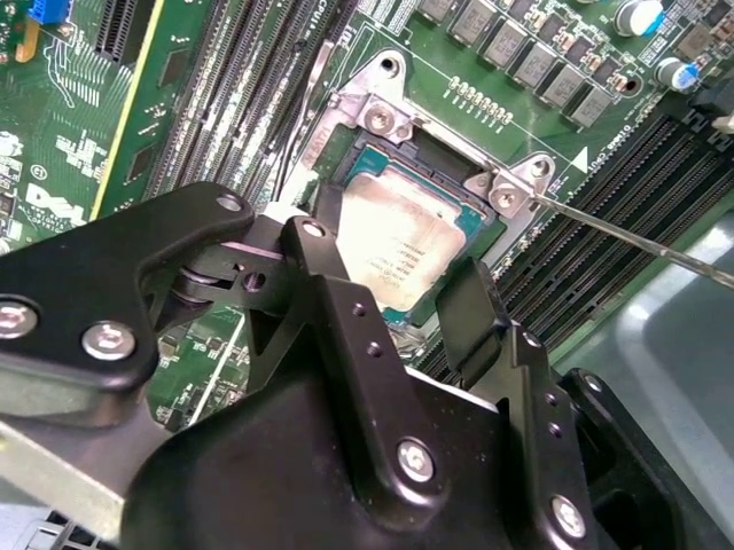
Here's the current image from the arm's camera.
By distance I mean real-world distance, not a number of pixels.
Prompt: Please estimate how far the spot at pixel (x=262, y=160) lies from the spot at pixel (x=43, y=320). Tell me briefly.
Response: ~3.7 in

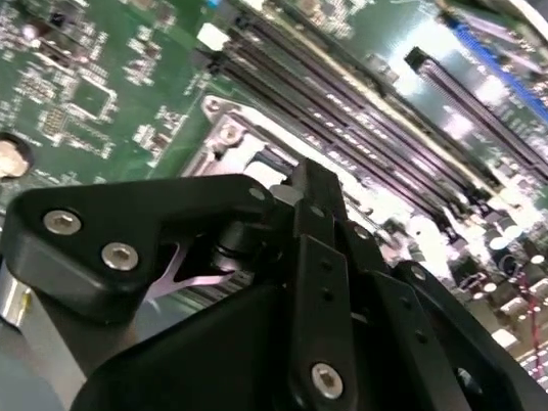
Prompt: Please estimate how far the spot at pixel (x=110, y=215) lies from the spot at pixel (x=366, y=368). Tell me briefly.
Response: ~2.4 in

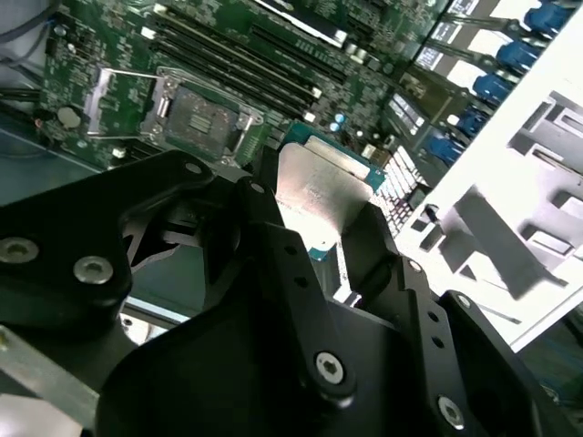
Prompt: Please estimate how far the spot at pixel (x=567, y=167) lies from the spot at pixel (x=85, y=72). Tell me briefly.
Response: ~18.7 in

